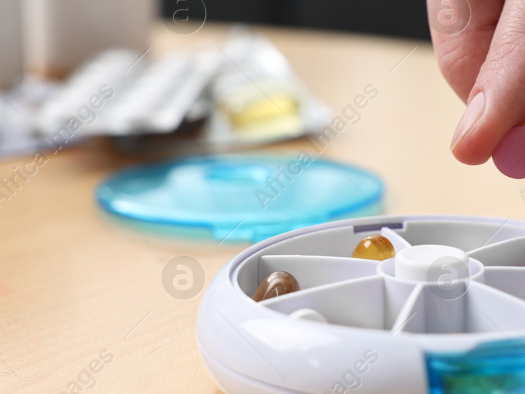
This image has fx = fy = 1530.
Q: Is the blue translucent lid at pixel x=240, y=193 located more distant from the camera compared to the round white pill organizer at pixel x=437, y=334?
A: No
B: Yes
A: B
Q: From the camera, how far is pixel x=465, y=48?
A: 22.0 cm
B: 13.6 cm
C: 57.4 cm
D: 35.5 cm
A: D
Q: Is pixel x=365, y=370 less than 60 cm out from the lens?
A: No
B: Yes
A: B
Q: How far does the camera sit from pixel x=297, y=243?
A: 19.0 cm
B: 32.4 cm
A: B
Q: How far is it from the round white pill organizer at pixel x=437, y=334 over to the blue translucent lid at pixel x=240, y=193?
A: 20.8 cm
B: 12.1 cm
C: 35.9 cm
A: B
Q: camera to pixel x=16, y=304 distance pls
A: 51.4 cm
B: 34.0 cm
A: B
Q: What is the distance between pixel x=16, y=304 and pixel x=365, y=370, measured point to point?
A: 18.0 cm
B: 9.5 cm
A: B
